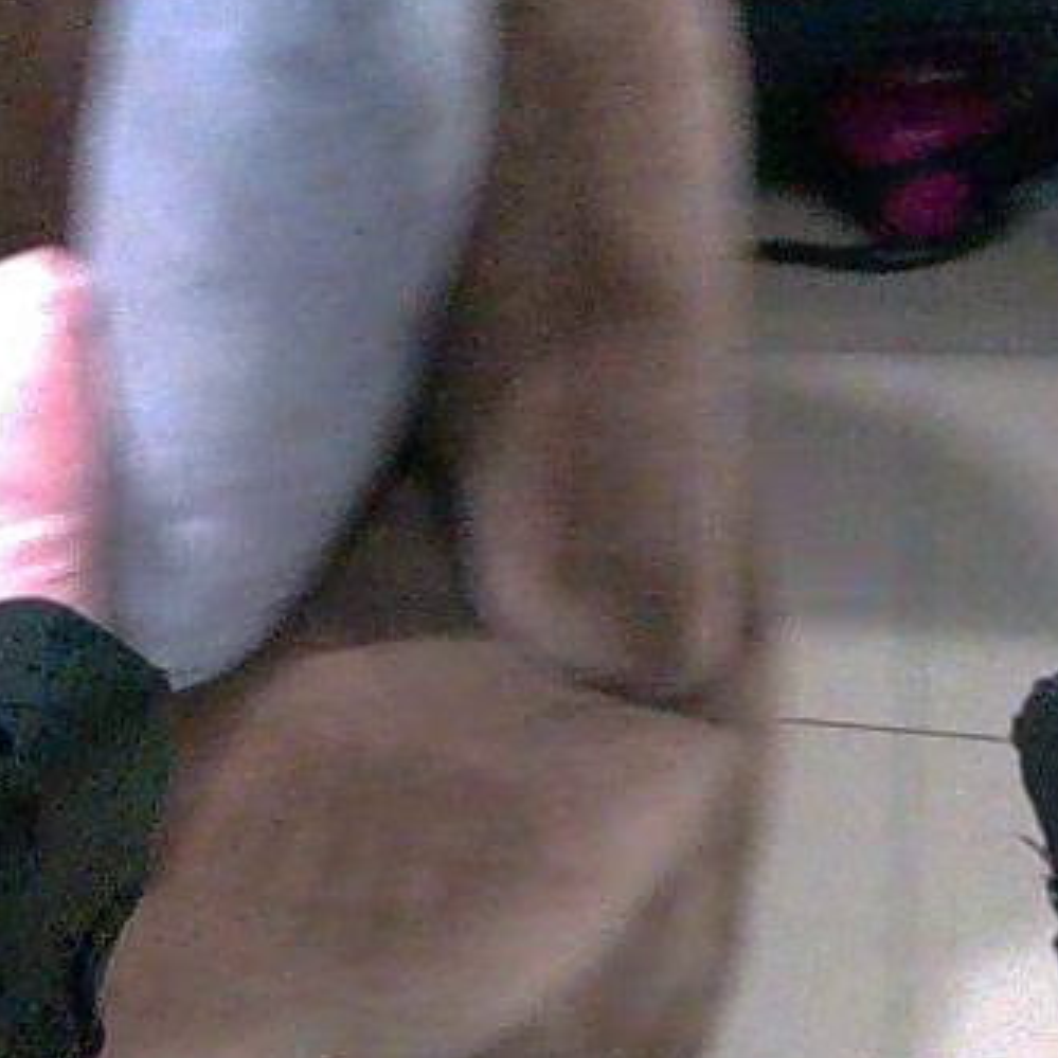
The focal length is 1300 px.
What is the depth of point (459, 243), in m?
0.541
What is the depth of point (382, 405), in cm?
57.6
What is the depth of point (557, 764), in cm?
58.2
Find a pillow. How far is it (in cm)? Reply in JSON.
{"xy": [297, 33], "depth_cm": 42.9}
